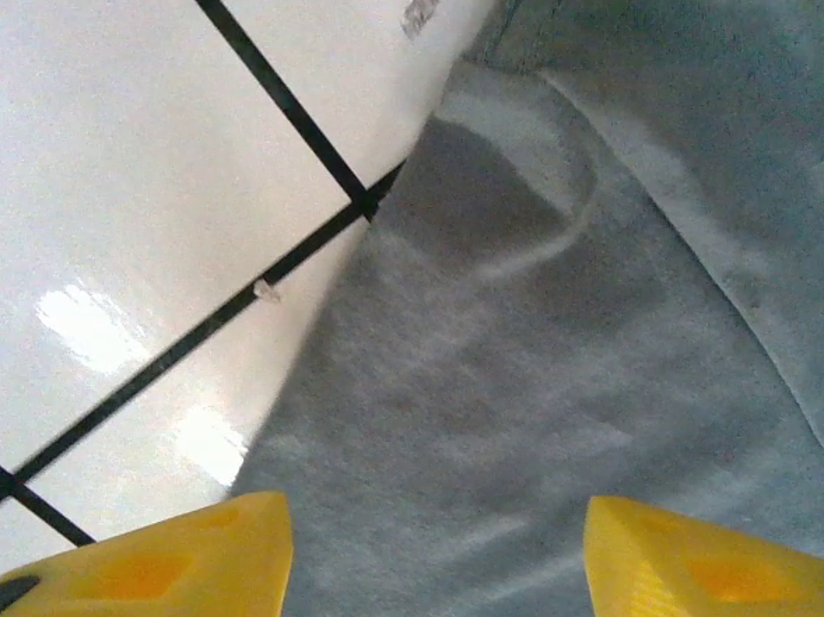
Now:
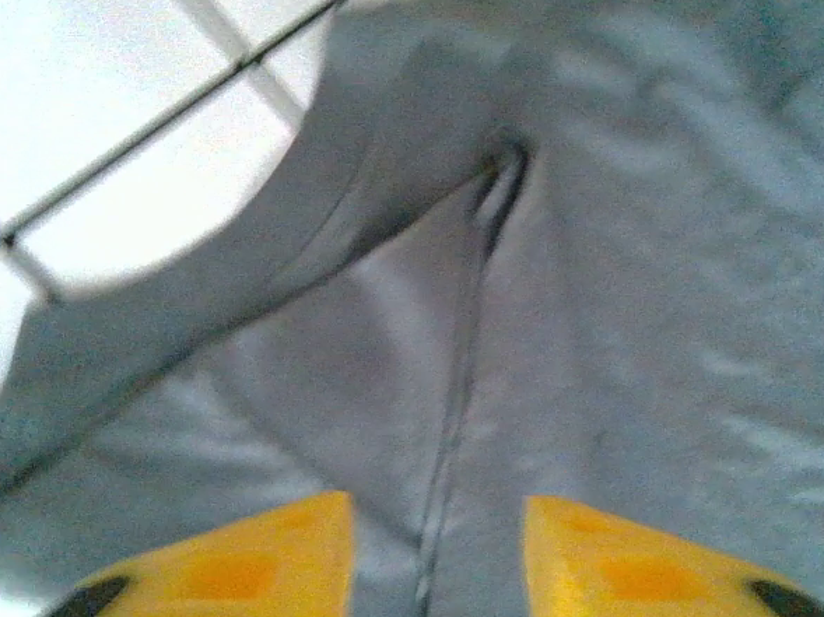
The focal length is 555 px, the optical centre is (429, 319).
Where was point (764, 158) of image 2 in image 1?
out of view
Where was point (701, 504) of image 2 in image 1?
out of view
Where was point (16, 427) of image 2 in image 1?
out of view
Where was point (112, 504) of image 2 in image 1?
out of view
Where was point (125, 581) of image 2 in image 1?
on the gripper
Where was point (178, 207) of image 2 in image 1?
out of view
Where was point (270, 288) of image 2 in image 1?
out of view
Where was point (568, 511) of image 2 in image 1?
on the gripper
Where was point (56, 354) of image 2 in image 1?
out of view
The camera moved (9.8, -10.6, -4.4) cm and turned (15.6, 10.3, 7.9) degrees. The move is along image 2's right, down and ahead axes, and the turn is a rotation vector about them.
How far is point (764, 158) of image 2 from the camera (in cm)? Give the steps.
In image 1: out of view, so can't triangulate
Depth ≈ 29.2 cm
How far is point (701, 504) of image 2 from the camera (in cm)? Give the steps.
In image 1: out of view, so can't triangulate
Depth ≈ 26.7 cm
